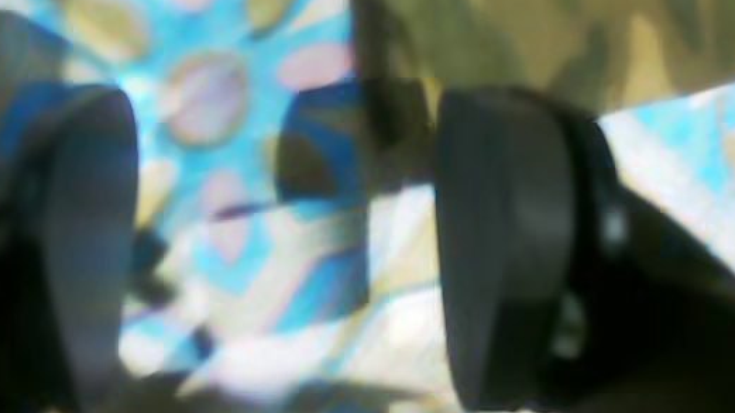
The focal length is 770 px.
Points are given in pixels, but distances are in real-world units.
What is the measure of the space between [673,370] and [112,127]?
74 millimetres

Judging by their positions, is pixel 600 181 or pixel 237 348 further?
pixel 237 348

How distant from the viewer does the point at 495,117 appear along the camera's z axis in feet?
0.29

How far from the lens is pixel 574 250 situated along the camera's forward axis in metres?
0.08

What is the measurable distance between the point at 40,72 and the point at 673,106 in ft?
0.41

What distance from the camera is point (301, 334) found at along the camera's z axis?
0.15 metres

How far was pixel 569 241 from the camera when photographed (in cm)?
8.1

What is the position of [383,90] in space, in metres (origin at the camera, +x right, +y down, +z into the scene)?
(0.003, -0.021, 0.138)

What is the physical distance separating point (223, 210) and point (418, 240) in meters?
0.04

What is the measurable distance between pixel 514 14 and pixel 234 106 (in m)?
0.05

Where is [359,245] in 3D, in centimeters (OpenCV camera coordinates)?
(-0.2, 0.7, 14.8)

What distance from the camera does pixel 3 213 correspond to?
81mm

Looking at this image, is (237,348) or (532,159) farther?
(237,348)

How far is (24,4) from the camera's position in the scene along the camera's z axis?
0.11 metres

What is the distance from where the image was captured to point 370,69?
136 mm

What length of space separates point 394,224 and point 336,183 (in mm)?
15

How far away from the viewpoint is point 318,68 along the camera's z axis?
13.3 centimetres

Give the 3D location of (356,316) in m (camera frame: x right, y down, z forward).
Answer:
(-0.003, 0.022, 0.153)

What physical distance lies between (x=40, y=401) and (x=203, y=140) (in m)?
0.05

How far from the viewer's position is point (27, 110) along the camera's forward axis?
11.8 centimetres

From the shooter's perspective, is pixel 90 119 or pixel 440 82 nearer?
pixel 90 119
